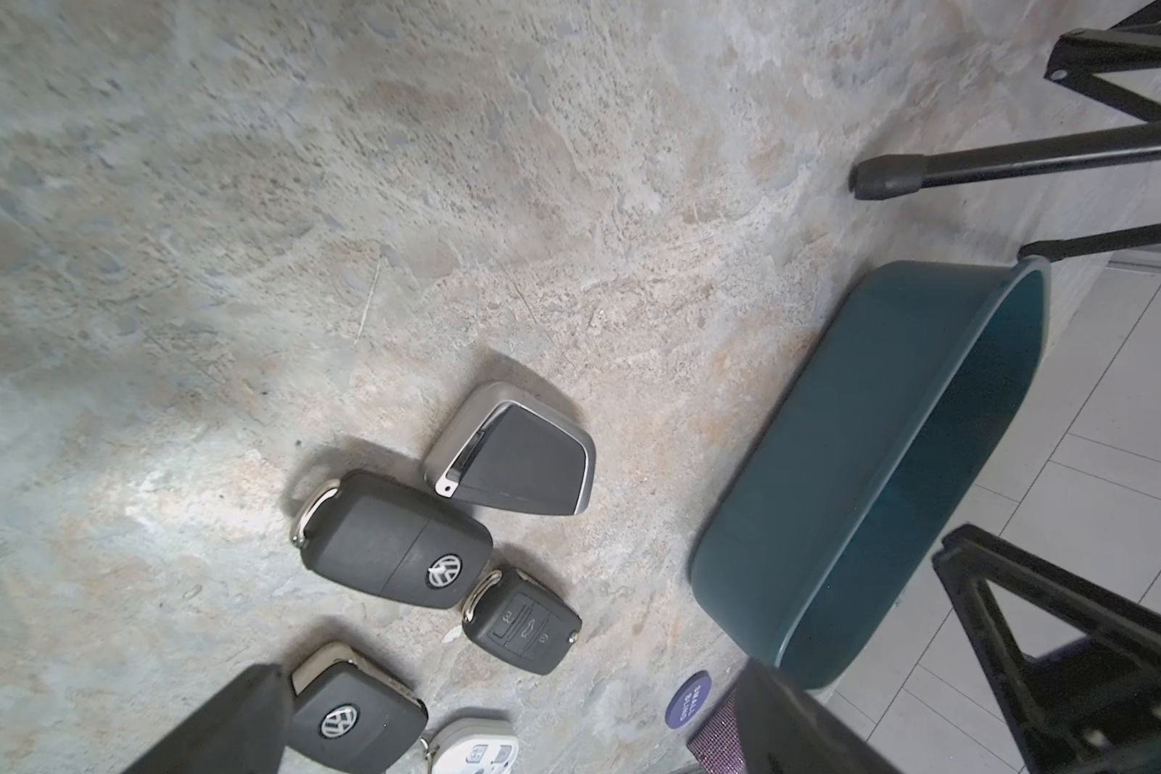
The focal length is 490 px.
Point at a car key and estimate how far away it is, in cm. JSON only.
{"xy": [381, 537], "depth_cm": 14.7}
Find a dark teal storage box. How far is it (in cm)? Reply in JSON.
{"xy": [908, 392], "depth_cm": 22.6}
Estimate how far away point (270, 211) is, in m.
0.115
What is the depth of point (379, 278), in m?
0.134
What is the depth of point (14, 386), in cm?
10.2
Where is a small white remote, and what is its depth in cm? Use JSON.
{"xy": [473, 746], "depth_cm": 22.1}
